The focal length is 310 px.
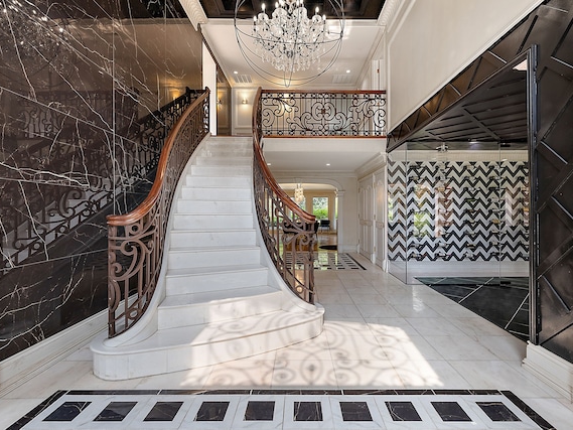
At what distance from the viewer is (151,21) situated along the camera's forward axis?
4340 millimetres

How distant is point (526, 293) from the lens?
4.98m

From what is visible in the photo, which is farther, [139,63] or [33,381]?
[139,63]

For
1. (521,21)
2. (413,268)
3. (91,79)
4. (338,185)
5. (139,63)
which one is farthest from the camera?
(338,185)

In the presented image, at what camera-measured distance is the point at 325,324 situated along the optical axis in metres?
3.39

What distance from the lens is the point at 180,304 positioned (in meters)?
2.74

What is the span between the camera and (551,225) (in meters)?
2.22

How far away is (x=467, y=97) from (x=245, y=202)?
9.58 feet

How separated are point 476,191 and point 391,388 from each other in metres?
5.33

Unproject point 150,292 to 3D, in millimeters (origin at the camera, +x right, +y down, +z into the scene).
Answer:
(-1233, 702, 2766)

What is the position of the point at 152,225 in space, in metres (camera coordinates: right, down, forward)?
(-1.29, 0.10, 2.94)

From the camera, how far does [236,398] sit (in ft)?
6.80

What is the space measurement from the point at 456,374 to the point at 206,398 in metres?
1.89

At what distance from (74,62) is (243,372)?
3.13 m

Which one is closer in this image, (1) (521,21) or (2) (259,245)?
(1) (521,21)

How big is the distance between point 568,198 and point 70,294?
13.1 ft

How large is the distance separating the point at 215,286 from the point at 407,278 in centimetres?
378

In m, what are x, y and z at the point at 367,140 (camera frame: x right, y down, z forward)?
(1.69, -1.56, 6.47)

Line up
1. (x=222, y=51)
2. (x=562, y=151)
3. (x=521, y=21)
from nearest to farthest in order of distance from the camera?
(x=562, y=151) → (x=521, y=21) → (x=222, y=51)

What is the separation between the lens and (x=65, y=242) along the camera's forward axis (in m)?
2.72

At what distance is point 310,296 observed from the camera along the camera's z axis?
3.34 meters

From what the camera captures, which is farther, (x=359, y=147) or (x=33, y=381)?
(x=359, y=147)

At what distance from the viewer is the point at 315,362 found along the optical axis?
2.55 m
